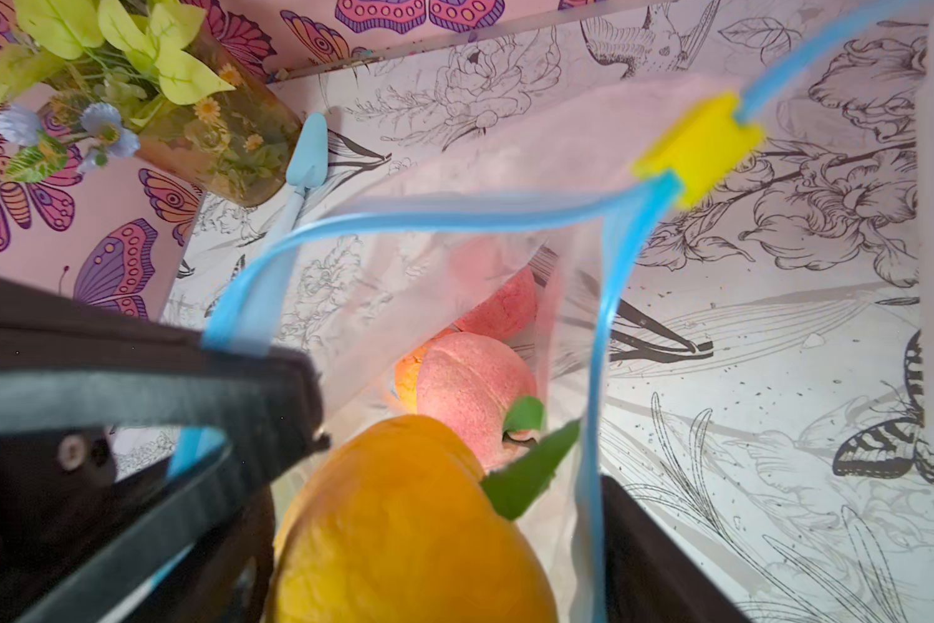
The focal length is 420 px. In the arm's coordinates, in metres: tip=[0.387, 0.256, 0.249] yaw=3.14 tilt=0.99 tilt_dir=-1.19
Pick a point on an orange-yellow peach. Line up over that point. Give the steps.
Orange-yellow peach: at (413, 539)
Where the gripper would land: (432, 504)
Offset right in the picture: about 0.006 m, ignoring height (the point only appears left of the landing spot because of the viewpoint)
Offset up in the picture: about -0.004 m
Picture right, in the arm's axes = (cos(yaw), sin(yaw)) = (cos(3.14), sin(3.14)) = (-1.000, 0.002)
Picture up, in the arm's axes = (-sin(yaw), cos(yaw)) = (-0.002, -1.000)
Move = offset right * picture right + offset up * picture up = 0.006 * (-1.000, 0.002) + (-0.004) * (-0.002, -1.000) = (-0.006, 0.004) m
Target = tip + move = (0.387, 0.256) + (-0.006, 0.004) = (0.381, 0.260) m
Length of the move = sqrt((-0.006)^2 + 0.004^2) = 0.007 m
Already lined up (within 0.02 m)? 0.007 < 0.02, so yes
